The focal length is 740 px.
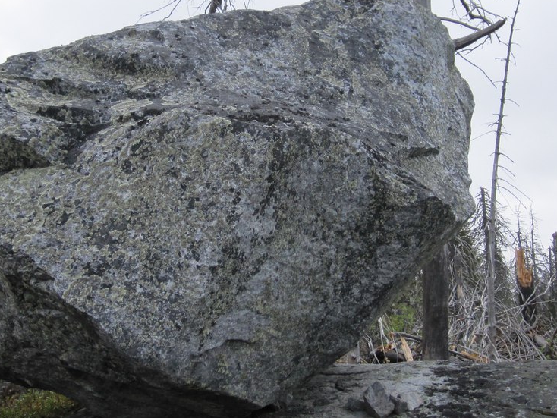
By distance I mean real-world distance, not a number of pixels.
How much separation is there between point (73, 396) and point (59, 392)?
11cm

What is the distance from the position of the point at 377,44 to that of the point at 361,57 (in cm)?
20

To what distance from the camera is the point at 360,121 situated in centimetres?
509

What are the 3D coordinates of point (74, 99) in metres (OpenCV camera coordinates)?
(-1.33, -0.71, 4.71)

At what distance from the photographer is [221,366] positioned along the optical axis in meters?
4.26

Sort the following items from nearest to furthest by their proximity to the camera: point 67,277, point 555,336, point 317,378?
1. point 67,277
2. point 317,378
3. point 555,336

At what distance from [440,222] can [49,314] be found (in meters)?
2.56

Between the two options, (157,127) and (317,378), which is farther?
(317,378)

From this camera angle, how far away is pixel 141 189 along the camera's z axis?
409 centimetres

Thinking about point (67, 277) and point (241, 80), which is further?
point (241, 80)

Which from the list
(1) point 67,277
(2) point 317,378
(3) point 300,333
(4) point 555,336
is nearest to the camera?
(1) point 67,277

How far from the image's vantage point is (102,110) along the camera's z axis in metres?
4.58

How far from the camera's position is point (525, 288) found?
986 cm

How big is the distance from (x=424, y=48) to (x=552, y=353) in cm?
446

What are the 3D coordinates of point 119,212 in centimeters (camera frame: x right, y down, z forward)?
(-88, 2, 405)

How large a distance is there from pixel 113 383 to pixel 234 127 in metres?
1.67

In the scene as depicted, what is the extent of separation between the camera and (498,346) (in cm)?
954

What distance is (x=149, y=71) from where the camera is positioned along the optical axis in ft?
16.3

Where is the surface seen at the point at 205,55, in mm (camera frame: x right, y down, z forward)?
(-513, -1079, 5072)

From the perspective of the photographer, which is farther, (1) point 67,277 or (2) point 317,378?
(2) point 317,378

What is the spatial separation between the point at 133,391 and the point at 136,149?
1.45m

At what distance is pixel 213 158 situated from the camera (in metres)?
4.18

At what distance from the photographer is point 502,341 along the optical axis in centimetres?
948
